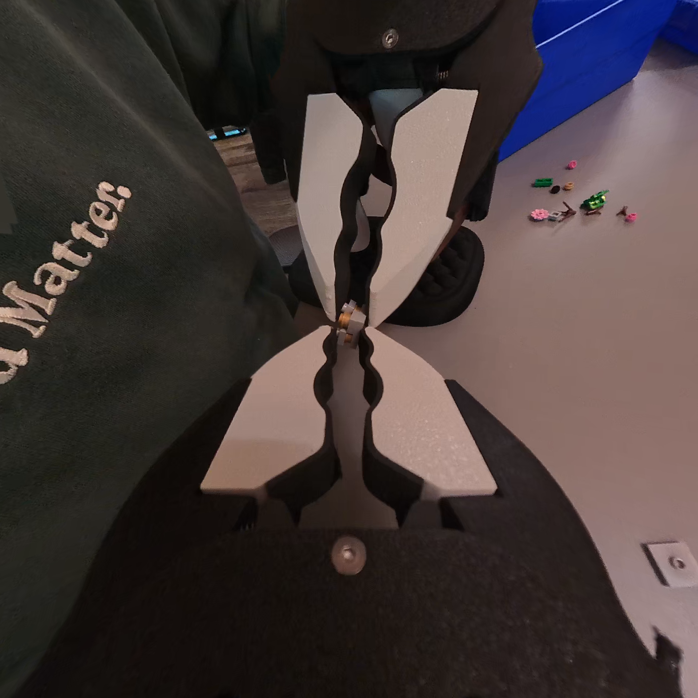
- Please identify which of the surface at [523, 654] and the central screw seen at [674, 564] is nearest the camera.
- The surface at [523, 654].
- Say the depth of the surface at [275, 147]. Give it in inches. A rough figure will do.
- 44 in.
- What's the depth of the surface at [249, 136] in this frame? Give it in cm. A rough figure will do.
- 280 cm.
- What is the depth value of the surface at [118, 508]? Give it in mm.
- 132 mm.
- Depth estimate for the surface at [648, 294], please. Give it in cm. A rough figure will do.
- 22 cm.
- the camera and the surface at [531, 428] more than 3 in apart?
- Yes.
